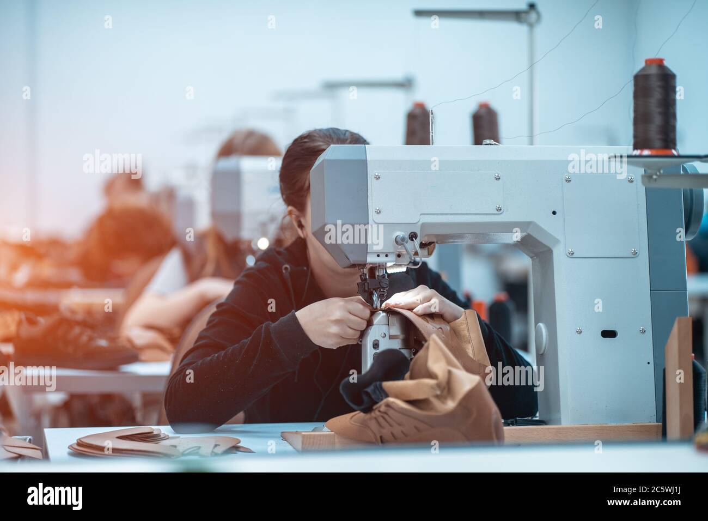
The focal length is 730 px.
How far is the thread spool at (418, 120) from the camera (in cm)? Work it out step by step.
Opposite edges: (417, 101), (417, 145)
Actual size ≈ 15.6 cm
Size in pixels = 145 - 101 = 44 px
Distance = focal length · actual size / size in pixels = 730 · 15.6 / 44 = 258.8 cm
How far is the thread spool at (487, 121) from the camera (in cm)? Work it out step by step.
Opposite edges: (480, 102), (481, 144)
Actual size ≈ 12.7 cm
Size in pixels = √((481 - 480)² + (144 - 102)²) = 42 px
Distance = focal length · actual size / size in pixels = 730 · 12.7 / 42 = 220.7 cm
